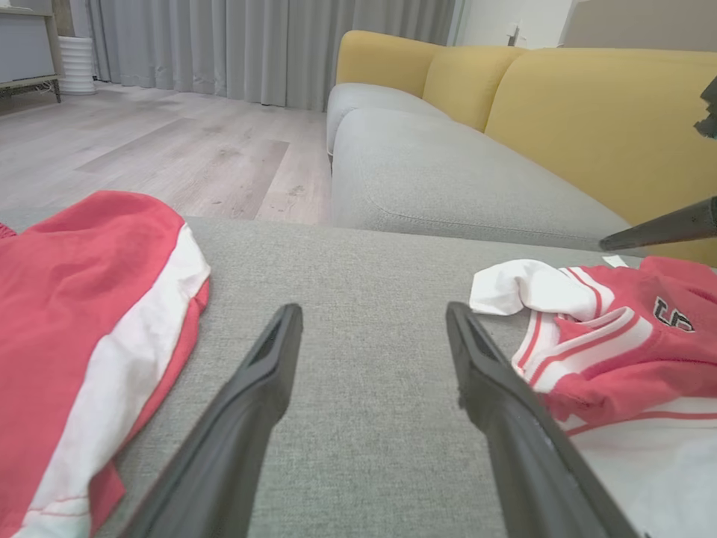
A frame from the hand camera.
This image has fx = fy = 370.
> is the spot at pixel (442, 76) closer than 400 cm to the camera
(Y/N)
Y
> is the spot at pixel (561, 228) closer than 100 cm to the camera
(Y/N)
Y
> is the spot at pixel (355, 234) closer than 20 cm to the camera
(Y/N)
N
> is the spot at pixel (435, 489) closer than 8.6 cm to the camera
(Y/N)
N
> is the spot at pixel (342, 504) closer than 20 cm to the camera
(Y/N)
Y
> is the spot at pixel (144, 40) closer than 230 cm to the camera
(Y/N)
N
